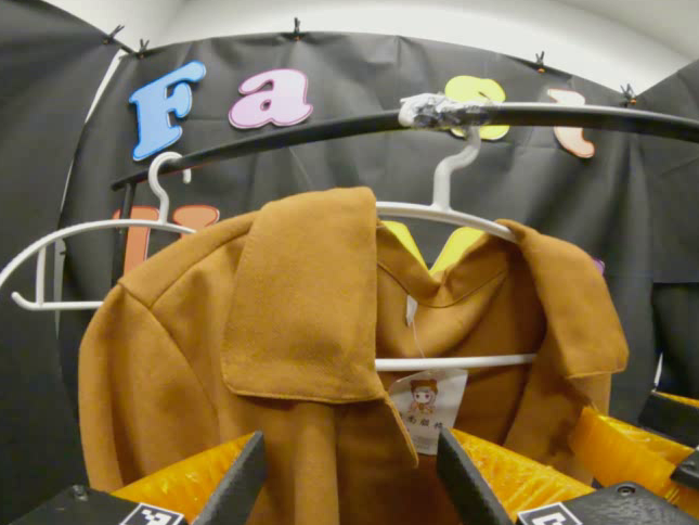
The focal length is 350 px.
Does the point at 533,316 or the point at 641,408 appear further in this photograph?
the point at 641,408

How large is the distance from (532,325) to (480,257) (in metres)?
0.06

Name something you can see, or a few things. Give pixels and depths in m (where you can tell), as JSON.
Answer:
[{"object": "paper tag", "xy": [429, 409]}, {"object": "black rail", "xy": [641, 120]}, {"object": "brown jacket", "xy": [315, 409], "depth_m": 0.137}, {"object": "white hanger", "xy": [440, 203]}]

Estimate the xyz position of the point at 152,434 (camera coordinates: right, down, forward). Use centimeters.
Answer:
(-9.8, 9.3, 13.0)

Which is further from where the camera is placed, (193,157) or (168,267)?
(193,157)

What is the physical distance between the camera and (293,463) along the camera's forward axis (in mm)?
131

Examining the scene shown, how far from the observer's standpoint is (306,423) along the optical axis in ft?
0.44

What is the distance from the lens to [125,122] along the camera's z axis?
77.4 centimetres

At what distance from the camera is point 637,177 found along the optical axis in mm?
712

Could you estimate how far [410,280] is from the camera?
213 millimetres

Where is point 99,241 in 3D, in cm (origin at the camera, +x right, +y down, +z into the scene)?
(-64.4, -7.5, 72.3)

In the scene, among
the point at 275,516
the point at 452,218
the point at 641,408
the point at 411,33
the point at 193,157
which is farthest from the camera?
the point at 411,33

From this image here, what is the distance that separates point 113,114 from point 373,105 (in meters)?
0.76

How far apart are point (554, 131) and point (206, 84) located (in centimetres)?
94.1

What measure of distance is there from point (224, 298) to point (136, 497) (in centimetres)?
10.1

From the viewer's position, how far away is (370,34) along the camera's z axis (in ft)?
2.65

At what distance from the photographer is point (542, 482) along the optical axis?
7.5cm

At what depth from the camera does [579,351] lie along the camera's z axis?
15.3 cm
